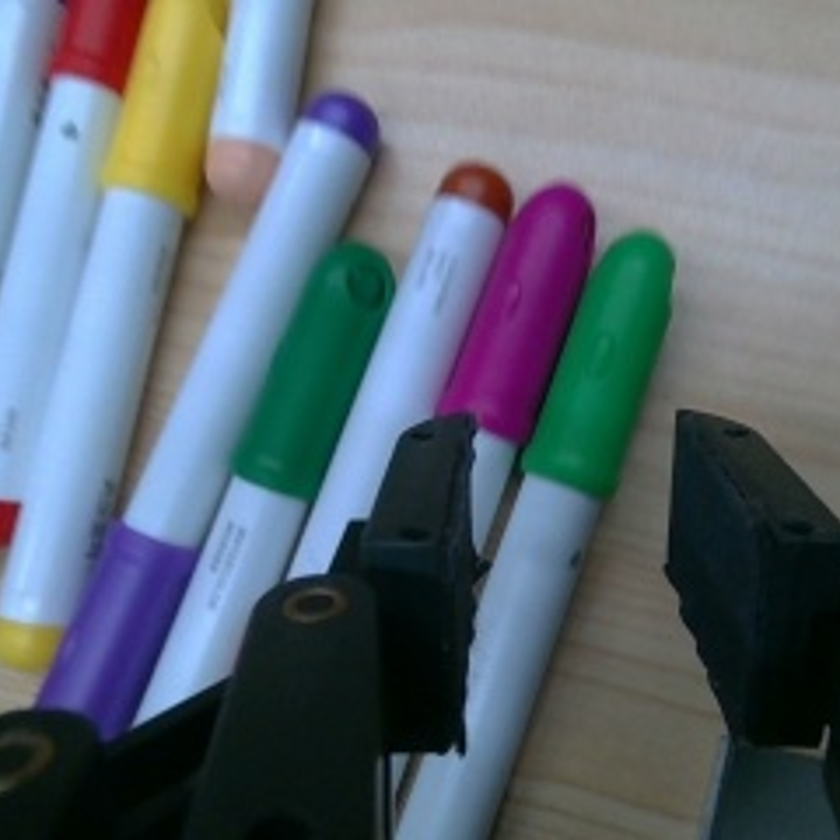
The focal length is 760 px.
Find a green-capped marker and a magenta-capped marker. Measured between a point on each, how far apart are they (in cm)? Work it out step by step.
Green-capped marker: pixel (593, 397), depth ≈ 13.1 cm
Magenta-capped marker: pixel (523, 316), depth ≈ 13.4 cm
Gap in the image plane ≈ 1.9 cm
Depth gap = 13.4 − 13.1 = 0.3 cm
Total distance = √(gap in the image plane² + depth gap²) = √(1.9² + 0.3²) = 1.9 cm
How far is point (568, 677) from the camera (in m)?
0.139
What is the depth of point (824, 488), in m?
0.139
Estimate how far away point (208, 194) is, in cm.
15.6
